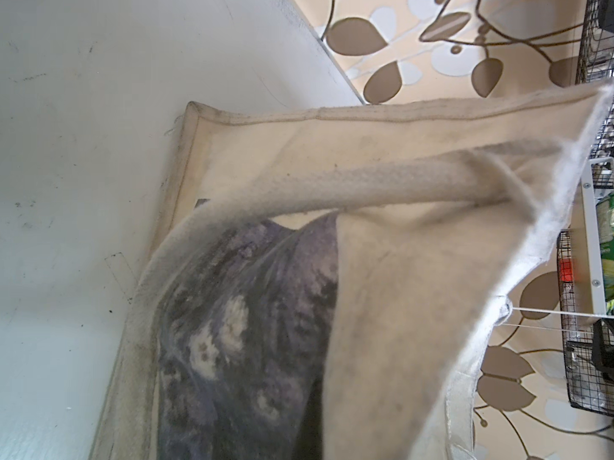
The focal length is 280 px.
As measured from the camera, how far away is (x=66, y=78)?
0.757 feet

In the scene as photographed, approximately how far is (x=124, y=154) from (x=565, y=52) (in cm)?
61.7

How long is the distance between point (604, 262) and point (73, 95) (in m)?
0.588

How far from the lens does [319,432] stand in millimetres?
70

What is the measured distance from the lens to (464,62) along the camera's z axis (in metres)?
0.474

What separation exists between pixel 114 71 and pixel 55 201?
0.361 ft

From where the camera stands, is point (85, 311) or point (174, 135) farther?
point (174, 135)

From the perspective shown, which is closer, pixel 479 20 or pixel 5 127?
pixel 5 127

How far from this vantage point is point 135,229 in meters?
0.254

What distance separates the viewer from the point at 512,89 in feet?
1.619

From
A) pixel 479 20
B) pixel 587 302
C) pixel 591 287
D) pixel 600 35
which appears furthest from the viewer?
pixel 479 20

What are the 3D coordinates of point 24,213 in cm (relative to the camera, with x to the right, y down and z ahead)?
(-18.6, -1.0, 20.8)

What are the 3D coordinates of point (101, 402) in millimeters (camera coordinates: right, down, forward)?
(-155, 123, 227)

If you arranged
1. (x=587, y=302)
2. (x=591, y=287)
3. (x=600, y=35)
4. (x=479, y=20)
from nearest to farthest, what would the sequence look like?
(x=600, y=35)
(x=591, y=287)
(x=587, y=302)
(x=479, y=20)

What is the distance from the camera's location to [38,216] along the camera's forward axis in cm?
21.2

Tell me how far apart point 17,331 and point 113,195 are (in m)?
0.103

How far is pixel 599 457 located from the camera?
21.17 inches

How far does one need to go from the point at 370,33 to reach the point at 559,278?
26.38 inches

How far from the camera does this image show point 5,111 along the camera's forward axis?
20.6cm

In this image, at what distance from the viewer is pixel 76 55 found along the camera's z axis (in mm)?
236

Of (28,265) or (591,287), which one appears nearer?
(28,265)

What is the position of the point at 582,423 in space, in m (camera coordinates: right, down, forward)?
(0.630, 0.415, 0.572)

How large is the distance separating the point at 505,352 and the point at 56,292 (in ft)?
3.020
